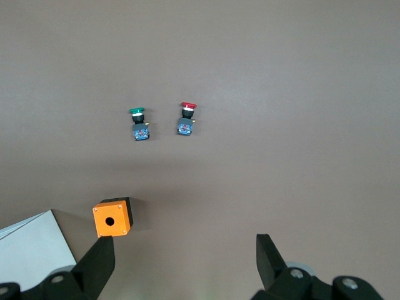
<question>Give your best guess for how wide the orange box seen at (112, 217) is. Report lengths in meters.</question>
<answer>0.085</answer>
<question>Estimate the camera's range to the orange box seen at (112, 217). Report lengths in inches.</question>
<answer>22.7</answer>
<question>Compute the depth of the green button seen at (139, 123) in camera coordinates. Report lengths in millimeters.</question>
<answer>596</answer>
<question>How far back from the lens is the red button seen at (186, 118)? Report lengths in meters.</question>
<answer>0.592</answer>
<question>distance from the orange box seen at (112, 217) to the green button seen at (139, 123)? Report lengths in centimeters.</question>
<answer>23.5</answer>
